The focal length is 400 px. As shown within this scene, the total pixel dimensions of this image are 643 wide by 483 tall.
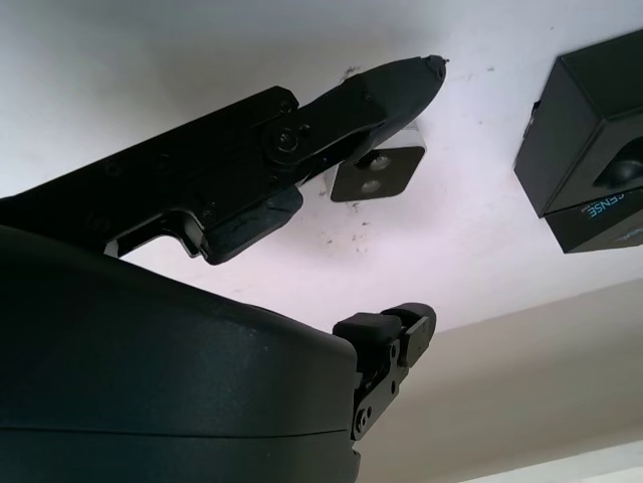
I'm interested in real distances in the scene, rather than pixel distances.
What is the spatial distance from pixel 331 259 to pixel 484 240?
0.147 meters

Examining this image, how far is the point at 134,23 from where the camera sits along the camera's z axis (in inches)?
4.65

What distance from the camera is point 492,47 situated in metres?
0.156

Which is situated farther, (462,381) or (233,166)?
(462,381)

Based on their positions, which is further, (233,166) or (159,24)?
(159,24)

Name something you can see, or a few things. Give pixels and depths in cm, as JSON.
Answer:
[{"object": "lid", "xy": [593, 141], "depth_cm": 16.1}]

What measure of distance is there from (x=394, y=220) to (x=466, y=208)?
0.055 meters

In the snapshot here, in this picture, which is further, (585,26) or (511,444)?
(511,444)

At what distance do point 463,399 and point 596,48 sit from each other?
79.7 centimetres

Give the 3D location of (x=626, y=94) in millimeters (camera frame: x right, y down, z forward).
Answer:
(115, -58, 152)

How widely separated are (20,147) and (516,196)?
0.289 m

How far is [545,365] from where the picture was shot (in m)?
0.824

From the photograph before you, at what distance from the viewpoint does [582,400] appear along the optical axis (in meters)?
0.787

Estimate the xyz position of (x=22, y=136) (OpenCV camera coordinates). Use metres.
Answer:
(-0.115, -0.040, 0.146)

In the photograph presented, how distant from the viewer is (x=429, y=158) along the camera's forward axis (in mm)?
218

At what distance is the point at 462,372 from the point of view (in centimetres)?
84.6

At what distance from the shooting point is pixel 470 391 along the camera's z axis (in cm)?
82.8

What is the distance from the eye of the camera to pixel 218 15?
0.397 ft
